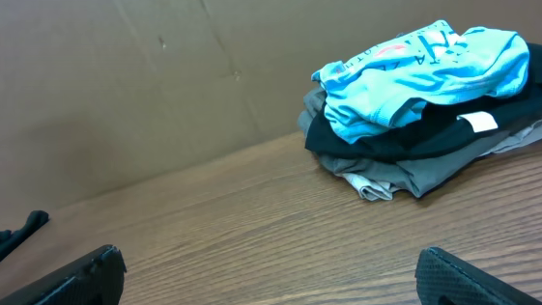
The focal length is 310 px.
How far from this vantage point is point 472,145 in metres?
0.348

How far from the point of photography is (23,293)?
2.48 inches

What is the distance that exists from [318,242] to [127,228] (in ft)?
1.181

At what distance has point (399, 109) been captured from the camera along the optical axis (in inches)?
12.98

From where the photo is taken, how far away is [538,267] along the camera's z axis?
24.6 centimetres

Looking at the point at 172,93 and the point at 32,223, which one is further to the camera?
the point at 32,223

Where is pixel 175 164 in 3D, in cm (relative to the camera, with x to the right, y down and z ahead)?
(-21.2, 2.7, 69.4)

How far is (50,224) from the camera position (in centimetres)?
68.6

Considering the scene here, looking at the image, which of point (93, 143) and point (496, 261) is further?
point (93, 143)

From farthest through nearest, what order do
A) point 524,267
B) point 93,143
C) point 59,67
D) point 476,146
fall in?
1. point 93,143
2. point 59,67
3. point 476,146
4. point 524,267

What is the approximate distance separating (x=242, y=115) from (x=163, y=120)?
164 mm

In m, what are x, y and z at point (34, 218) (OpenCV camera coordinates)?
(-0.522, 0.146, 0.684)

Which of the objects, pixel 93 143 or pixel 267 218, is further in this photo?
pixel 93 143

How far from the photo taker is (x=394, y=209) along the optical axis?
354mm

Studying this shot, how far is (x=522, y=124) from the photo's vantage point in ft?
1.165

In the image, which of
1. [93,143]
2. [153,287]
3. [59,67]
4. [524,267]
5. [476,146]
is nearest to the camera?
[524,267]

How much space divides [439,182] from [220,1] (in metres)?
0.452

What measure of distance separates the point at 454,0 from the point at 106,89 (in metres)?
0.667

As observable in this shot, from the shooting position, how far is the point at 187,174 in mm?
650

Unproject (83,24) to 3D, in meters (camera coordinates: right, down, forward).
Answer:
(-0.339, -0.232, 0.558)

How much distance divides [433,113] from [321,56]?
0.285m

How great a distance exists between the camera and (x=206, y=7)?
0.549 m

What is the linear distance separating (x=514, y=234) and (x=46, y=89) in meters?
0.766
